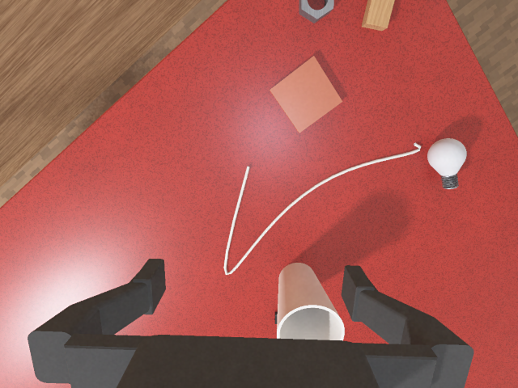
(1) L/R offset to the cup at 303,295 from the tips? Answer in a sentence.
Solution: The side-to-side move that centers the gripper on the cup at 303,295 is 1.9 in right.
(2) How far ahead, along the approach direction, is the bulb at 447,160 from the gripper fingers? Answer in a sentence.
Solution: The remaining forward travel before the fingers are even with the bulb at 447,160 is 7.4 in.
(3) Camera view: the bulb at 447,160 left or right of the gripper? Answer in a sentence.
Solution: For alignment with the bulb at 447,160, the direction of travel is right.
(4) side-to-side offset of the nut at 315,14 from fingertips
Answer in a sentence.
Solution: The side offset from the fingertips to the nut at 315,14 works out to 2.3 in right.
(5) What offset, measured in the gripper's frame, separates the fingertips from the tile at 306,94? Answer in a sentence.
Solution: The gripper-frame move from the fingertips to the tile at 306,94 is 2.1 in right, 3.8 in up and 8.4 in forward.
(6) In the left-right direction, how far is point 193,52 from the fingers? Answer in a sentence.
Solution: To line the gripper up with point 193,52, it needs to move 2.7 in left.
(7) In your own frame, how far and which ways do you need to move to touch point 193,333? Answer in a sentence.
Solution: Expressed in the hand's own frame, the displacement to point 193,333 is 3.6 in left, 8.9 in down and 8.7 in forward.
